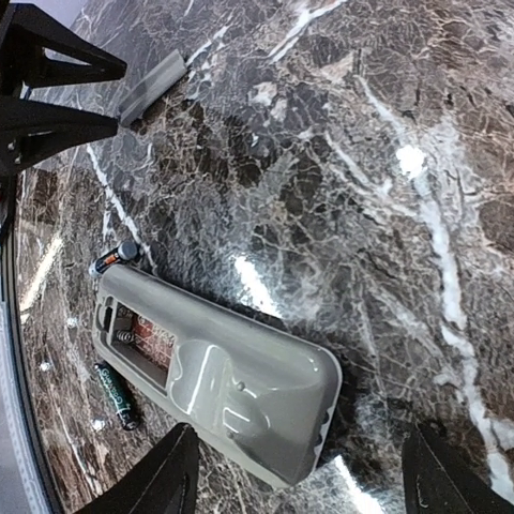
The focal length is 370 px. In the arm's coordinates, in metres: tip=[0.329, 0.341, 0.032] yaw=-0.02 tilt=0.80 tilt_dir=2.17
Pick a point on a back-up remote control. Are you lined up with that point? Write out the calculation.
Back-up remote control: at (238, 386)
Where the gripper would land if lowered straight down: (308, 441)
Offset right in the picture ≈ -0.019 m
Offset up in the picture ≈ 0.016 m
Picture right, in the arm's axes = (cos(yaw), sin(yaw)) = (cos(-0.02), sin(-0.02)) = (1.000, -0.020)
Picture up, in the arm's axes = (-sin(yaw), cos(yaw)) = (0.020, 1.000)
Move = offset right * picture right + offset up * picture up = -0.019 * (1.000, -0.020) + 0.016 * (0.020, 1.000) = (-0.019, 0.016) m
Goal = tip + move = (0.329, 0.341) + (-0.019, 0.016) = (0.310, 0.357) m
Length of the move = sqrt((-0.019)^2 + 0.016^2) = 0.025 m
Lined up (within 0.02 m)? 0.025 >= 0.02, so no
